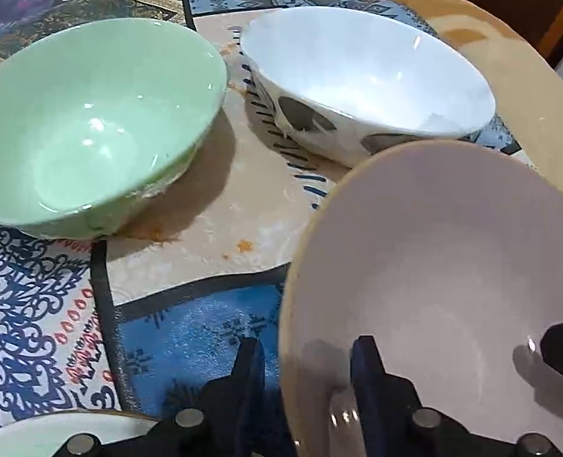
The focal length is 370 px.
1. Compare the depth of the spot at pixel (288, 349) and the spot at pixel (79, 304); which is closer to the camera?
The spot at pixel (288, 349), it seems.
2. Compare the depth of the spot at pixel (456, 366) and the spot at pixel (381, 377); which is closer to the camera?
The spot at pixel (381, 377), it seems.
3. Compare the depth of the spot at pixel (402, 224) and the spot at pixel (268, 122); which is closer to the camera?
The spot at pixel (402, 224), it seems.
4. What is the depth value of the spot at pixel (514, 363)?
13.1 cm or so.
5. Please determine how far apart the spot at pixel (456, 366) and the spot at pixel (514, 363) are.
That's roughly 3.0 cm.
